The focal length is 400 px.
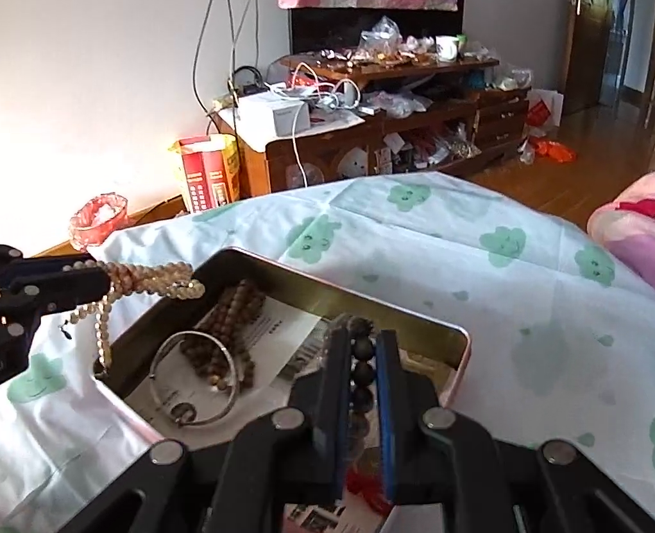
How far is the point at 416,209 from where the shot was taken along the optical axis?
0.404 m

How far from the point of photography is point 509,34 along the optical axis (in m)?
1.912

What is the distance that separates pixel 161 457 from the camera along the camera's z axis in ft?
0.214

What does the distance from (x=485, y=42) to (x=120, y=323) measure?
2312 mm

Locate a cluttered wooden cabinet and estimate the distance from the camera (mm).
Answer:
[371, 124], 1276 mm

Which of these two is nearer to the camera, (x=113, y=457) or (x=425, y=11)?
(x=113, y=457)

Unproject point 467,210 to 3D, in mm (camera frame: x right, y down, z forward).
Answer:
(149, -58, 398)

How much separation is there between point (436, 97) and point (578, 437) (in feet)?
5.184

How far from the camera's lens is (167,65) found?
122.8 cm

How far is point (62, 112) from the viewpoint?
1.110 meters

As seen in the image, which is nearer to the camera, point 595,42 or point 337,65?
point 337,65

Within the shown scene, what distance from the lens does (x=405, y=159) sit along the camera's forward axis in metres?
1.541

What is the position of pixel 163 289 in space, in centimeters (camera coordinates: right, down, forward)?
(-9.2, 1.4, 20.7)

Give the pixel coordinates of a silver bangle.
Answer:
(197, 382)

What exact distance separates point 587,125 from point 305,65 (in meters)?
2.511

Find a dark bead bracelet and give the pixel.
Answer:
(362, 368)

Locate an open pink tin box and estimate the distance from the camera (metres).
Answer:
(428, 325), 0.243 metres

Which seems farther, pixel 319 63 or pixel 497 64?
pixel 497 64

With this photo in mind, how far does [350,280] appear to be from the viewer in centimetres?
33.8

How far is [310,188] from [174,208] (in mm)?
1242

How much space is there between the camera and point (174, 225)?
0.406 metres
